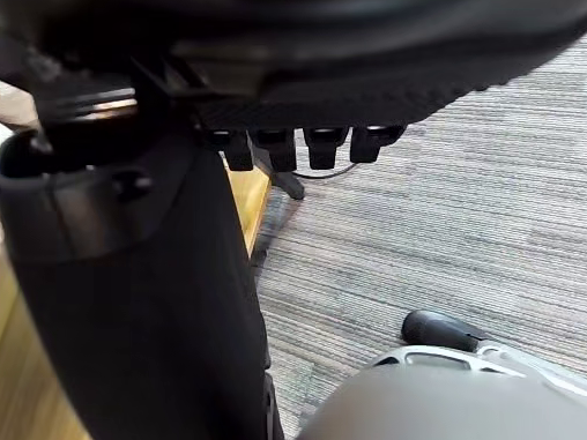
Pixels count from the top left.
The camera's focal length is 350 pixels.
Can you tell me whether the point at (340, 246) or the point at (512, 401) is closer to the camera? -> the point at (512, 401)
Does the camera see the point at (452, 140) from a shorter distance than the point at (218, 204)? True or false? -> false
Need depth of the point at (415, 207) from the camera. Spell it out. -> five hundred sixty-five millimetres
distance camera the point at (543, 402)
Spell it out. -> sixty-five millimetres
Estimate how far from the lens the point at (423, 216) is. Spell it out. -> five hundred fifty-eight millimetres
Could you work out the distance between the point at (452, 140) and the point at (218, 204)? Spell it out. -> five hundred ninety millimetres
